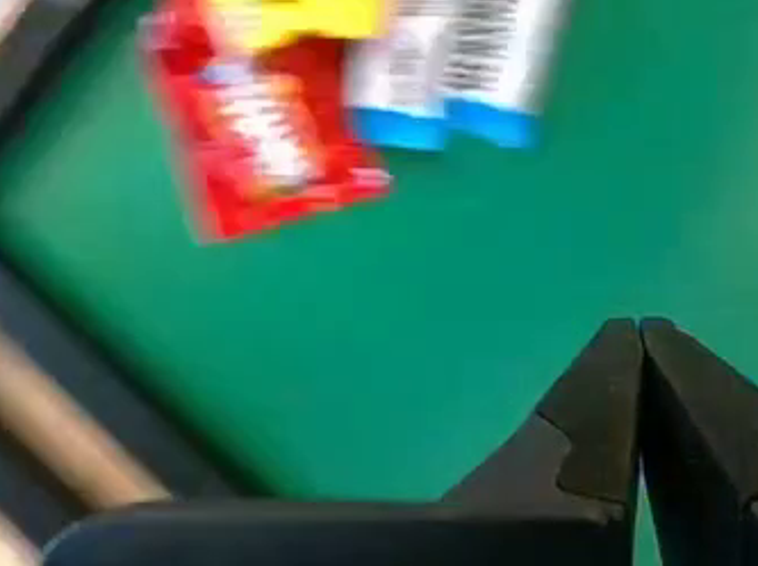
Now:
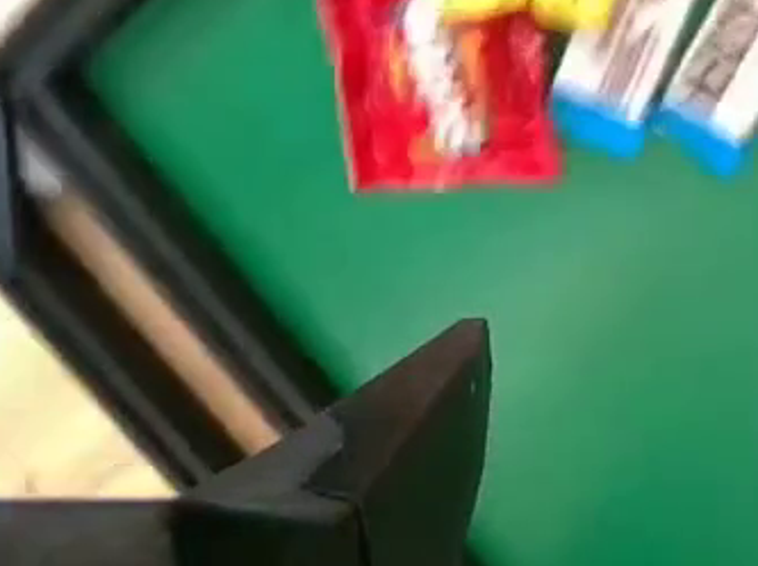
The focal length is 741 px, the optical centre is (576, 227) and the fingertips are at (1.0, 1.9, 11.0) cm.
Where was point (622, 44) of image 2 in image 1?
[399, 56]
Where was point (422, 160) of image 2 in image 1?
[259, 199]
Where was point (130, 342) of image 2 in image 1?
[11, 442]
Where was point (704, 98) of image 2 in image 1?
[483, 90]
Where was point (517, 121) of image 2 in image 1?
[335, 149]
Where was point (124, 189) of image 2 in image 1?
[6, 293]
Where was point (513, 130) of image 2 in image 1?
[333, 158]
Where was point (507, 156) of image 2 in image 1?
[333, 181]
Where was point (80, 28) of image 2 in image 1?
out of view
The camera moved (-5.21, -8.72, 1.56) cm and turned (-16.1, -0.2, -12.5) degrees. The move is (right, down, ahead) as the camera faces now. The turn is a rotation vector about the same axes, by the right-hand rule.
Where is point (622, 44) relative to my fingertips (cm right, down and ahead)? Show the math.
Same point in image 1: (399, 56)
Lens distortion: small
With the camera's turn undone = (399, 56) rotated by (16.1, 0.2, 12.5) degrees = (451, -224)
Parallax in y = -224 - 44 = -268 px
Pixels from centre = -224 - 227 = -451 px
Depth = (focal length * move down - pixels from centre * move ahead) / parallax = (741 * (-8.72) - (-451) * 1.56) / (-268) = (-6461.52 - (-703.56)) / (-268) = -5757.96 / (-268) = 21.5 cm
Right of the camera = (x - centre x) * depth / focal length = (622 - 576) * 21.5 / 741 = 1.3 cm
Down from the camera = (y - centre y) * depth / focal length = (44 - 227) * 21.5 / 741 = -5.3 cm
From the fingertips = (right, down, depth) - fingertips = (1.3, -5.3, 21.5) - (1.0, 1.9, 11.0) = (0.3, -7.2, 10.5) cm
If I closed now, would that point be between the fingertips? no
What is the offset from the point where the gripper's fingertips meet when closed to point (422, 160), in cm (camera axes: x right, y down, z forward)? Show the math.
Same point in image 1: (259, 199)
Lens distortion: small
With the camera's turn undone = (259, 199) rotated by (16.1, 0.2, 12.5) degrees = (279, -90)
Parallax in y = -90 - 160 = -250 px
Pixels from centre = -90 - 227 = -317 px
Depth = (focal length * move down - pixels from centre * move ahead) / parallax = (741 * (-8.72) - (-317) * 1.56) / (-250) = (-6461.52 - (-494.52)) / (-250) = -5967 / (-250) = 23.9 cm
Right of the camera = (x - centre x) * depth / focal length = (422 - 576) * 23.9 / 741 = -5.0 cm
Down from the camera = (y - centre y) * depth / focal length = (160 - 227) * 23.9 / 741 = -2.2 cm
From the fingertips = (right, down, depth) - fingertips = (-5.0, -2.2, 23.9) - (1.0, 1.9, 11.0) = (-6.0, -4.1, 12.9) cm
If I closed now, would that point be between the fingertips? no
